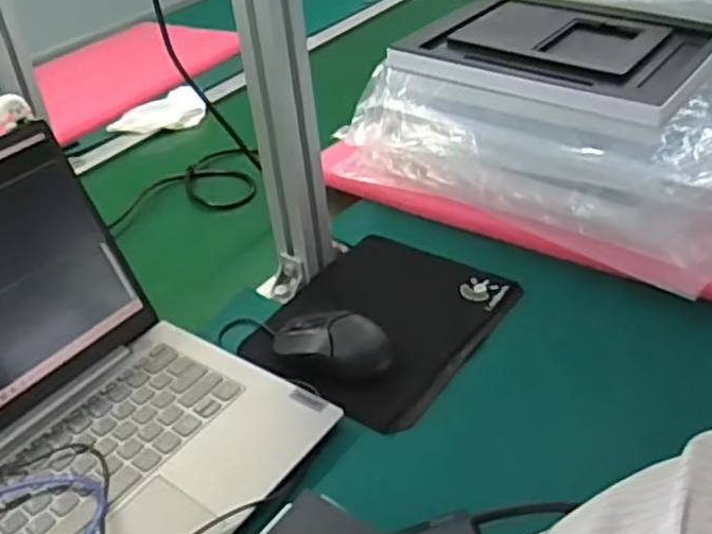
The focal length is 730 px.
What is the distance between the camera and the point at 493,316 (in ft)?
2.177

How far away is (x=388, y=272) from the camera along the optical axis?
72.9cm

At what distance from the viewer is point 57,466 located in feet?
1.807

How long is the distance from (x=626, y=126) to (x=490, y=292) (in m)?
0.200

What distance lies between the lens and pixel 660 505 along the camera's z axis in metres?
0.288

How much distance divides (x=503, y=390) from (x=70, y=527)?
1.095 feet

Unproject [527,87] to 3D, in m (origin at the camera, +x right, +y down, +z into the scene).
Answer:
(0.179, -0.187, 0.755)

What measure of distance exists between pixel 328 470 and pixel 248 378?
0.111 m

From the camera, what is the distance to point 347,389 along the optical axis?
0.599 metres

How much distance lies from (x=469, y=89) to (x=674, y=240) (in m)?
0.265

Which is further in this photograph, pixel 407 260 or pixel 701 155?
pixel 407 260

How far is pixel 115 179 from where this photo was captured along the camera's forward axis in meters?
0.941

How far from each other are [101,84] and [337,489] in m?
0.801

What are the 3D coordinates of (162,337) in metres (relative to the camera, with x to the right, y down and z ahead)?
(-0.175, 0.063, 0.667)

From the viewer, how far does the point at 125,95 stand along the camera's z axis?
1101 mm

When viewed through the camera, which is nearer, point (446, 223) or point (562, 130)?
point (562, 130)

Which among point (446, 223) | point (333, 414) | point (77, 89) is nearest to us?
point (333, 414)

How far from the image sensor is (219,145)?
39.71 inches

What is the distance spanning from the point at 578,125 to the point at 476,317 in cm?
21.6

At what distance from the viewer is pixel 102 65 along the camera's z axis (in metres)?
1.089

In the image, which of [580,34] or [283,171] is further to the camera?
[580,34]

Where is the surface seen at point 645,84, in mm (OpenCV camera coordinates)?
(287, -181, 720)

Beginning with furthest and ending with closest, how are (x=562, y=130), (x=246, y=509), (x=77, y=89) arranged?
(x=77, y=89), (x=562, y=130), (x=246, y=509)
